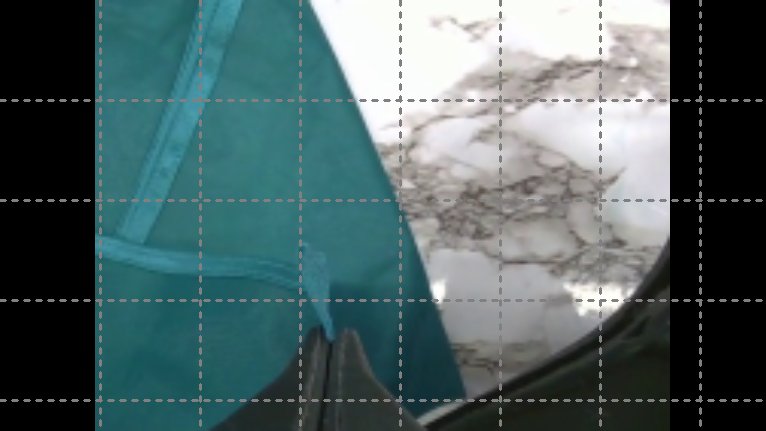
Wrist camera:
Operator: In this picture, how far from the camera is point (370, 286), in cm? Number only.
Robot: 24.2
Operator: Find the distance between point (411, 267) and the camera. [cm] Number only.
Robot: 24.7
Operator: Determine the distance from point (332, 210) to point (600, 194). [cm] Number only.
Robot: 12.4
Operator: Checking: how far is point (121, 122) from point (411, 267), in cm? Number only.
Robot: 14.0
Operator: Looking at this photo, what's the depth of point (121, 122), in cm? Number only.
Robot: 24.1
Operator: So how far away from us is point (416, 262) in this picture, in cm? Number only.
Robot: 24.8
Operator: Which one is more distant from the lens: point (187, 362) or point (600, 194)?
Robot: point (600, 194)
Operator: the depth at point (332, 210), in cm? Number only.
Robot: 24.6
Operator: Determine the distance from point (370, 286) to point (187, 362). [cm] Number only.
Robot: 8.3
